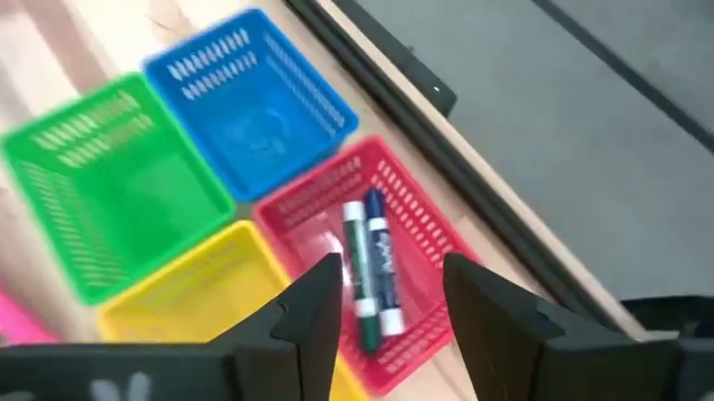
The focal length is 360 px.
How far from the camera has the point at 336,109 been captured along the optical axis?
0.305 metres

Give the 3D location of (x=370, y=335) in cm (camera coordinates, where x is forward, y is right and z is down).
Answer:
(26.9, 1.0, 10.0)

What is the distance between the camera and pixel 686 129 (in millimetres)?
1423

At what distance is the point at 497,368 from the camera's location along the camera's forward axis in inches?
2.90

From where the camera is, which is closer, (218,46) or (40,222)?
(40,222)

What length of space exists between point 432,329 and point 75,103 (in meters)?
0.320

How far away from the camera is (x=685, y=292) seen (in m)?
1.197

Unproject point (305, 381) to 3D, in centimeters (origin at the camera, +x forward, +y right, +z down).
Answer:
(6.4, -0.9, 3.2)

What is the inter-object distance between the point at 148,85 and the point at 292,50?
119 millimetres

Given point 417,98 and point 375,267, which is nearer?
point 375,267

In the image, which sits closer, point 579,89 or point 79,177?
point 79,177

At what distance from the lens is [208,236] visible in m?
0.254

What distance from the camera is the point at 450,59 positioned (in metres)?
1.473

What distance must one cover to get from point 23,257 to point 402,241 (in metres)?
0.309

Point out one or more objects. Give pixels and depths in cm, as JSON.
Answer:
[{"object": "red tray", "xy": [418, 241], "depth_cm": 30.6}]

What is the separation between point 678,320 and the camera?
11.87 inches

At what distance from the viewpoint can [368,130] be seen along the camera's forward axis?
35.1cm

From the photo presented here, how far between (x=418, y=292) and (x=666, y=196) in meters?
1.492
